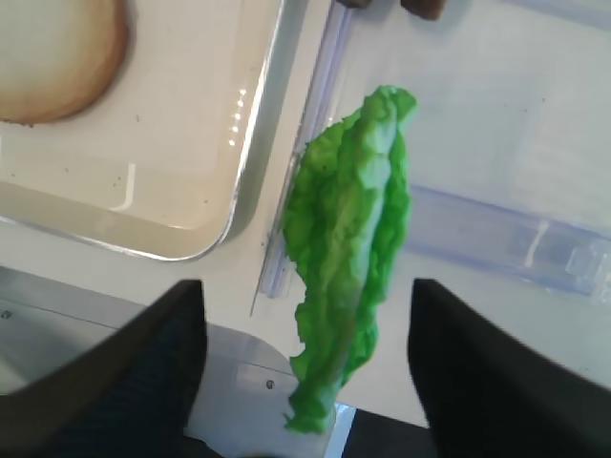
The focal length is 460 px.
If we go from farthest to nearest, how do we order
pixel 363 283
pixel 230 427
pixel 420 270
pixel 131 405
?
1. pixel 230 427
2. pixel 420 270
3. pixel 363 283
4. pixel 131 405

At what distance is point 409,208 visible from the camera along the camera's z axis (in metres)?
0.14

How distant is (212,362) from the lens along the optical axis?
510 millimetres

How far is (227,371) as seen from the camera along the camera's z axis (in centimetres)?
51.2

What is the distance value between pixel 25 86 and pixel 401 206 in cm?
18.7

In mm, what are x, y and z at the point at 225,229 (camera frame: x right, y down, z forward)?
(-40, 7, 229)

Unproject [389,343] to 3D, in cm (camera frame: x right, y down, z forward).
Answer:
(4.5, 7.2, 25.9)

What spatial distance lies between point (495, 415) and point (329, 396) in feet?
0.20

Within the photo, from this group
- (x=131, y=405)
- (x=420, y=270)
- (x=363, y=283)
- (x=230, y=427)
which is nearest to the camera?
(x=131, y=405)

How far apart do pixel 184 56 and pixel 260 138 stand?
54 mm

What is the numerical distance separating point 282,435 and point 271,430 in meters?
0.01

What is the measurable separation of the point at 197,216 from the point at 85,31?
9.9cm

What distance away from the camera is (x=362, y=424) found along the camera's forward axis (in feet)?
1.75

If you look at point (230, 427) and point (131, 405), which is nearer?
point (131, 405)

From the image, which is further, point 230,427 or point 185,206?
point 230,427

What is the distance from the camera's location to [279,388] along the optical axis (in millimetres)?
517

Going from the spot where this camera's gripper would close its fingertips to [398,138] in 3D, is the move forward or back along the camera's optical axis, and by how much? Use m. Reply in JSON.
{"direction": "forward", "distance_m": 0.028}

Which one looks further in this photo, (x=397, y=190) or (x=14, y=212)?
(x=14, y=212)

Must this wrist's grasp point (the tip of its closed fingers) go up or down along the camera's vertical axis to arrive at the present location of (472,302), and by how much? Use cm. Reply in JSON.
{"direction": "down", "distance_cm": 2.3}

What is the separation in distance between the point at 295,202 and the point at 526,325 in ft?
0.47

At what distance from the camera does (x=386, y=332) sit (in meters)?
0.26

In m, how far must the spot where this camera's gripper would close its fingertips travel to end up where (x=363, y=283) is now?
0.02

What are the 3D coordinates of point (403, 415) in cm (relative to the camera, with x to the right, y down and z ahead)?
(5.5, 11.6, 26.9)

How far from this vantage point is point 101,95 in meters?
0.23

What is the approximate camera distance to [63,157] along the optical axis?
0.793 feet

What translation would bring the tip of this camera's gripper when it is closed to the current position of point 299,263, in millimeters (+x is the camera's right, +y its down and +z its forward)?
(-4, 0, 112)

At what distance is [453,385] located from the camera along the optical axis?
0.299ft
